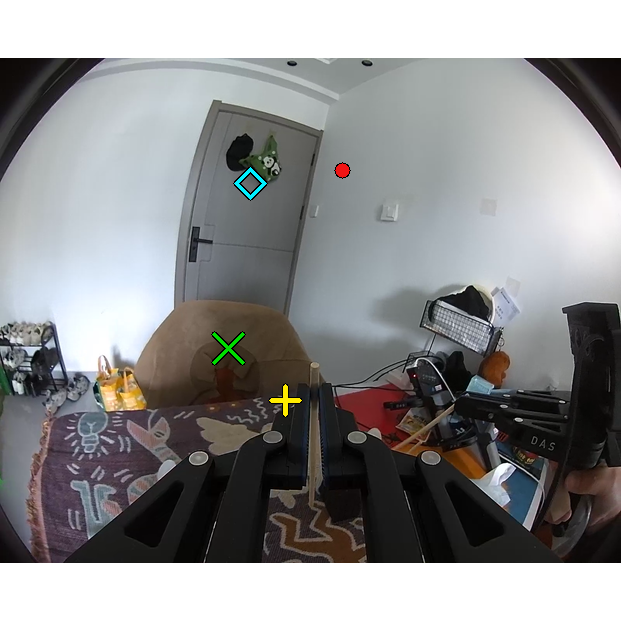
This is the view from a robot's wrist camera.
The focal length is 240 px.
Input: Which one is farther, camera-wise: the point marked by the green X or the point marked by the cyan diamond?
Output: The point marked by the cyan diamond.
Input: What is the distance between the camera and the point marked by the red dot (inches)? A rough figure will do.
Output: Around 50 inches.
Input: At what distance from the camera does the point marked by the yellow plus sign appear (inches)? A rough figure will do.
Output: Around 23 inches.
